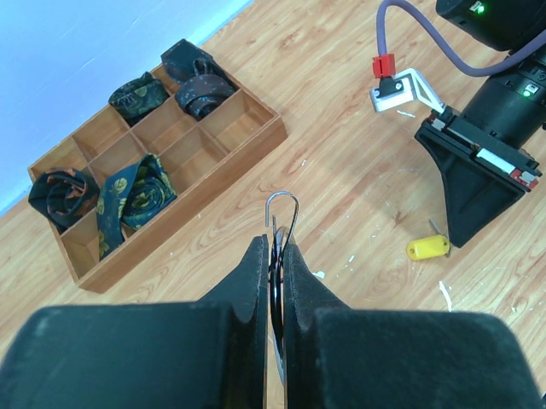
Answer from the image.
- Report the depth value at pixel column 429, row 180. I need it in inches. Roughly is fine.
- About 16in
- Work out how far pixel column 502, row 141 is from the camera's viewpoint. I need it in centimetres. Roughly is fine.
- About 26cm
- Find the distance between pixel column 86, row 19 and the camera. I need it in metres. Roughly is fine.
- About 0.51m
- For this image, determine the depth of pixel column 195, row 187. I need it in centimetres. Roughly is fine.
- About 44cm
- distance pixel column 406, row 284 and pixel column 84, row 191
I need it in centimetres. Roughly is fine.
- About 42cm
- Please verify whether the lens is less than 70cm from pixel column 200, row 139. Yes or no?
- Yes
